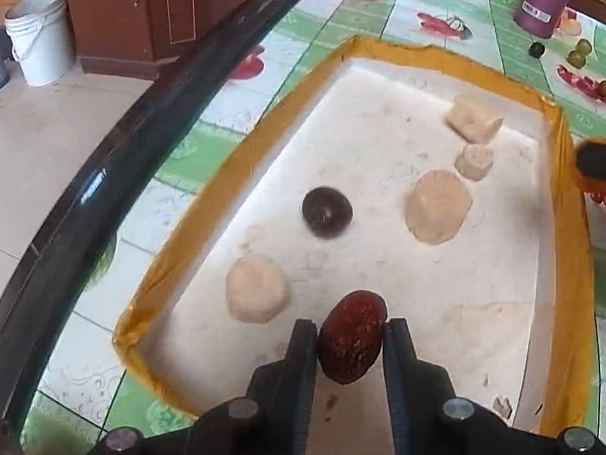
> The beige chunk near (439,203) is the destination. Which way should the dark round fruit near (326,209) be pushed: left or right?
right
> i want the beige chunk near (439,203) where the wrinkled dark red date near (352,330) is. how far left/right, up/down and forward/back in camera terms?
left by 4.8 cm, down by 4.3 cm, back by 9.9 cm
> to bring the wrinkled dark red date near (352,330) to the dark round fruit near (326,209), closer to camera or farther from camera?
farther
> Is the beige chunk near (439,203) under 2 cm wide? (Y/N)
N
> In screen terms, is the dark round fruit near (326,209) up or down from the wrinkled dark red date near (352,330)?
up
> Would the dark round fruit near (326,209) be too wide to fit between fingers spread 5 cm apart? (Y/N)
N
